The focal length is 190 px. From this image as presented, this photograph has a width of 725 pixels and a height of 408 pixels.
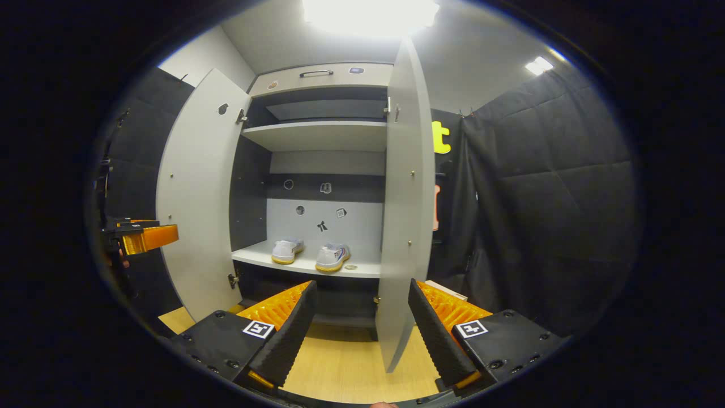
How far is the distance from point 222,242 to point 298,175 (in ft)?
1.39

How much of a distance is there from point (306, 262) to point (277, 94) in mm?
639

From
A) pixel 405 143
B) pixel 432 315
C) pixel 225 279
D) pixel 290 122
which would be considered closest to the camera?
pixel 432 315

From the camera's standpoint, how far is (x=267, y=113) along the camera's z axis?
55.7cm

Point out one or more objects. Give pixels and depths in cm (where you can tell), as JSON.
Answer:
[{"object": "wooden floor", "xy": [345, 368]}, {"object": "shelf", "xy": [306, 263], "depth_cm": 49.1}]

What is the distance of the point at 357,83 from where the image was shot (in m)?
0.44

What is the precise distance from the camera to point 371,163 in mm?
713

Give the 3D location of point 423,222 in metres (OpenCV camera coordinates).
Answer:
(0.061, 0.017, 0.178)

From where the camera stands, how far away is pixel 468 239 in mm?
1032

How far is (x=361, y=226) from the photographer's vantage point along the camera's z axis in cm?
71.9

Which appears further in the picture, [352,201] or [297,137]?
[352,201]

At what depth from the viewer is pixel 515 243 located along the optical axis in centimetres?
64.0

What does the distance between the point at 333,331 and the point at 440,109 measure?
1578mm

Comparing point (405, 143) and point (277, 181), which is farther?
point (277, 181)

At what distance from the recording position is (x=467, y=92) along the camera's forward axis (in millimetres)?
1000

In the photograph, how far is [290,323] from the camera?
7.7 centimetres

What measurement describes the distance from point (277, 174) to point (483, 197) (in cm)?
111.2

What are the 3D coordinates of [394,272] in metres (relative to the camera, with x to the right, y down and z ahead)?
(0.051, 0.121, 0.282)
